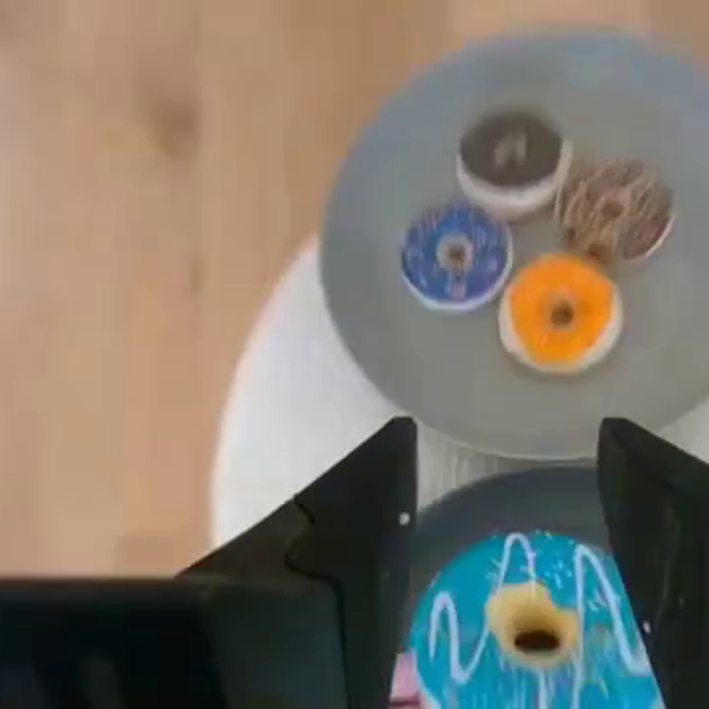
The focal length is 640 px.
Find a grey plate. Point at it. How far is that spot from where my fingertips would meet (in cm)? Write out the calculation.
Where the fingertips would meet: at (500, 466), depth ≈ 10.9 cm
Grey plate: at (698, 296), depth ≈ 26.0 cm
Forward = object depth - fingertip depth = 26.0 - 10.9 = 15.1 cm
Right of the fingertips ≈ 9.5 cm
Down from the fingertips ≈ -4.3 cm
Total distance = √(forward² + right² + down²) = √(15.1² + 9.5² + (-4.3)²) = 18.4 cm
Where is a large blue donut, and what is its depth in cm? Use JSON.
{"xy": [530, 611], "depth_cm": 20.2}
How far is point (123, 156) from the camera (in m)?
0.326
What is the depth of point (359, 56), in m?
0.315
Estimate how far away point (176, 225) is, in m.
0.312
